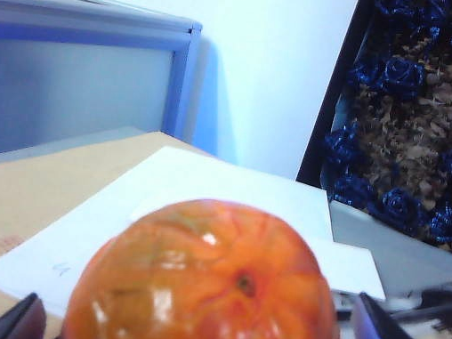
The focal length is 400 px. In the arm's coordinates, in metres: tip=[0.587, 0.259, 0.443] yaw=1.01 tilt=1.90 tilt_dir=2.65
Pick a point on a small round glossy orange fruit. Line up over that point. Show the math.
Small round glossy orange fruit: at (201, 281)
Going straight down, the gripper lands at: (198, 301)
Offset right in the picture ~ -0.001 m
Offset up in the picture ~ 0.005 m
Picture right, in the arm's axes = (cos(yaw), sin(yaw)) = (cos(1.01), sin(1.01)) = (0.532, 0.847)
Picture up, in the arm's axes = (-sin(yaw), cos(yaw)) = (-0.847, 0.532)
Move = offset right * picture right + offset up * picture up = -0.001 * (0.532, 0.847) + 0.005 * (-0.847, 0.532) = (-0.005, 0.002) m
Target = tip + move = (0.587, 0.259) + (-0.005, 0.002) = (0.582, 0.261) m
Distance to move = sqrt((-0.005)**2 + 0.002**2) = 0.005 m
Already lined up (within 0.02 m)? 0.005 < 0.02, so yes
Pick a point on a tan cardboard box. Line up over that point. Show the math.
Tan cardboard box: at (44, 186)
Going straight down, the gripper lands at: (198, 301)
Offset right in the picture ~ -0.106 m
Offset up in the picture ~ 0.157 m
Picture right, in the arm's axes = (cos(yaw), sin(yaw)) = (cos(1.01), sin(1.01)) = (0.532, 0.847)
Picture up, in the arm's axes = (-sin(yaw), cos(yaw)) = (-0.847, 0.532)
Move = offset right * picture right + offset up * picture up = -0.106 * (0.532, 0.847) + 0.157 * (-0.847, 0.532) = (-0.189, -0.006) m
Target = tip + move = (0.587, 0.259) + (-0.189, -0.006) = (0.398, 0.253) m
Distance to move = sqrt((-0.189)**2 + (-0.006)**2) = 0.189 m
Already lined up (within 0.02 m)? 0.189 >= 0.02, so no
